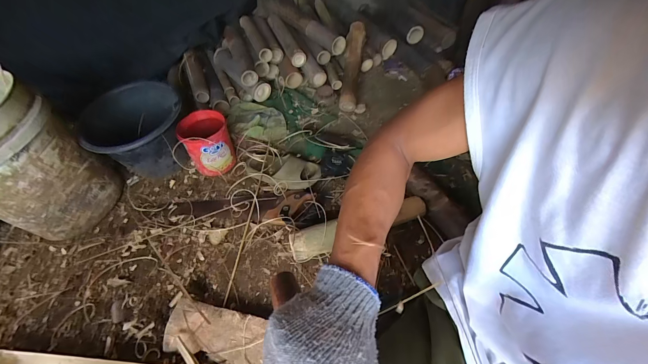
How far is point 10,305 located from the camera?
2.392 ft

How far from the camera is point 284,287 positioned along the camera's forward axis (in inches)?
14.16

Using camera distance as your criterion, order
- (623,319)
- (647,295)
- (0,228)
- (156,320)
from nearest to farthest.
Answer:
(647,295)
(623,319)
(156,320)
(0,228)

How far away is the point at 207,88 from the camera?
105.0cm

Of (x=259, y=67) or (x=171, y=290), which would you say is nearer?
(x=171, y=290)

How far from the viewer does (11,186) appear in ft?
2.167

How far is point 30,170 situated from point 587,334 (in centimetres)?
100.6

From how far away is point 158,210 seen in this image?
869mm

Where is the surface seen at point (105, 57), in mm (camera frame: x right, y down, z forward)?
(-941, -539, 1271)

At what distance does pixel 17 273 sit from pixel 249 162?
2.236 ft

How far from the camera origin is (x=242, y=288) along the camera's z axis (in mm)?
723

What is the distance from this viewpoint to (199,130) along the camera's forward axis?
908 mm

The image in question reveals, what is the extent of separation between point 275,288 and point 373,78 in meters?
1.044

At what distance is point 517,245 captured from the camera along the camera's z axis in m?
0.312

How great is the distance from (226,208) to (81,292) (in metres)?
0.394

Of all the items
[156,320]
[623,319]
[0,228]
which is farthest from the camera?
[0,228]

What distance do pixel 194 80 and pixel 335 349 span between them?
107.1cm

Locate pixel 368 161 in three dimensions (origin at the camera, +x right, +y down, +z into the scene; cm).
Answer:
(5.6, -2.6, 37.2)

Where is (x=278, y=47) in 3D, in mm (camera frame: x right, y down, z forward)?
(-163, -485, 1060)

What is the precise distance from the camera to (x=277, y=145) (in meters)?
0.998

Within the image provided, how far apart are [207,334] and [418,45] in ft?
4.144

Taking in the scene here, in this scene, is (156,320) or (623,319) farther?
(156,320)

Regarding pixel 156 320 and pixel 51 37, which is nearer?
pixel 156 320
